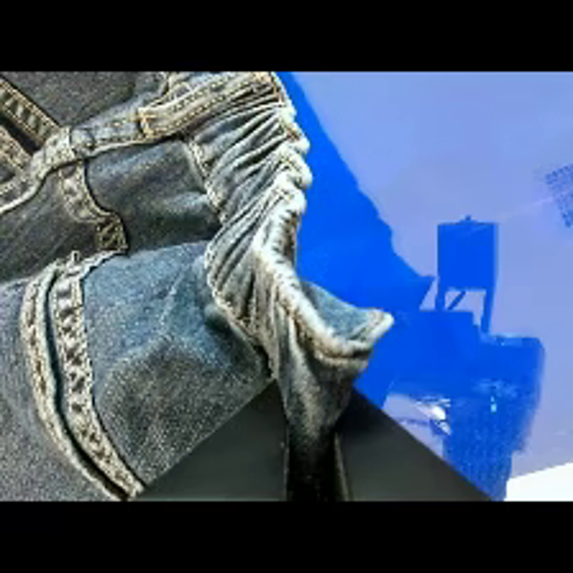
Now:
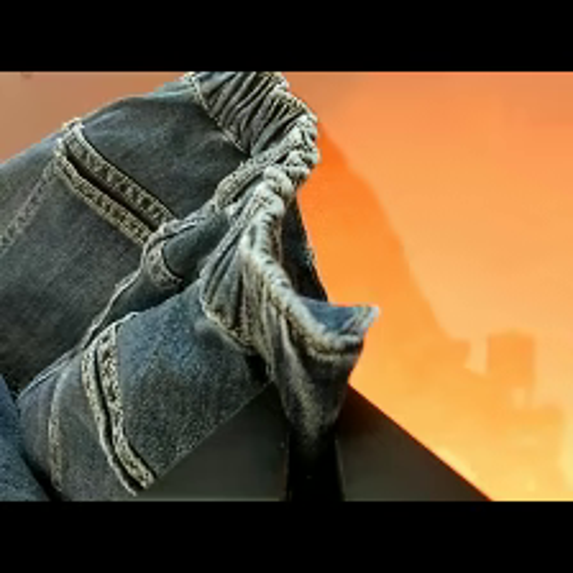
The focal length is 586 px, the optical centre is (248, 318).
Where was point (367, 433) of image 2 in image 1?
on the gripper
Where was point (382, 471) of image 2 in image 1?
on the gripper
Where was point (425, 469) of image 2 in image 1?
on the gripper
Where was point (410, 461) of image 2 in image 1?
on the gripper
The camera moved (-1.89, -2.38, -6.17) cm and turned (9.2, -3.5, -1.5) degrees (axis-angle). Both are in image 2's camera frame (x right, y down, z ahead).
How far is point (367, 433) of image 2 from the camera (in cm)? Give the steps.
In image 1: it moves with the camera, so can't triangulate
Depth by eye ≈ 12.1 cm
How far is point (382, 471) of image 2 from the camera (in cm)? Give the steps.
In image 1: it moves with the camera, so can't triangulate
Depth by eye ≈ 10.6 cm
